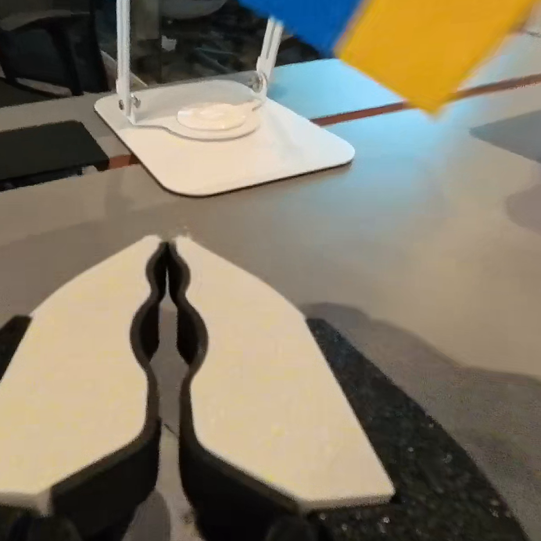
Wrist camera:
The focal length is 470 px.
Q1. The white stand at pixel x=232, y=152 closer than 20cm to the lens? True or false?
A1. False

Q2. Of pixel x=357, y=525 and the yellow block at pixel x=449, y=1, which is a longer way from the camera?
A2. yellow block at pixel x=449, y=1

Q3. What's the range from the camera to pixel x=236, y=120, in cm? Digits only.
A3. 42

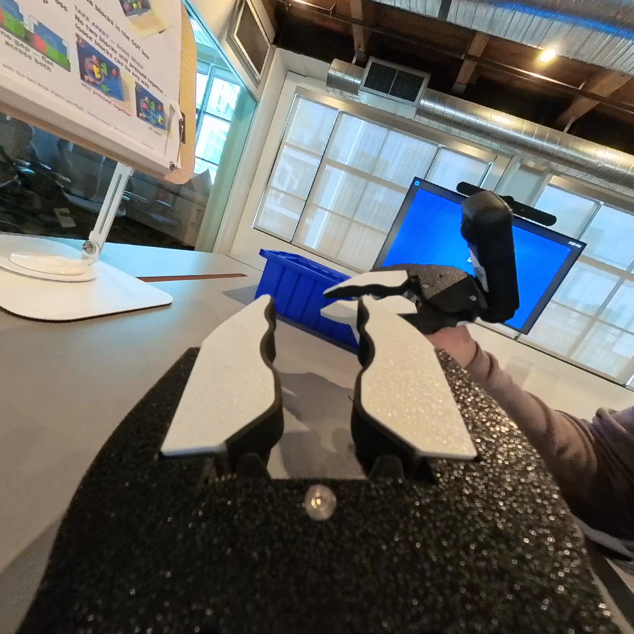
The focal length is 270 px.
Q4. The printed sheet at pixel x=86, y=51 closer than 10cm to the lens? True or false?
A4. False

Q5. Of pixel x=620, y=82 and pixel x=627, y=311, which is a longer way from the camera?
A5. pixel x=627, y=311

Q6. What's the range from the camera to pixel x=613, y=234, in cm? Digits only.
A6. 351

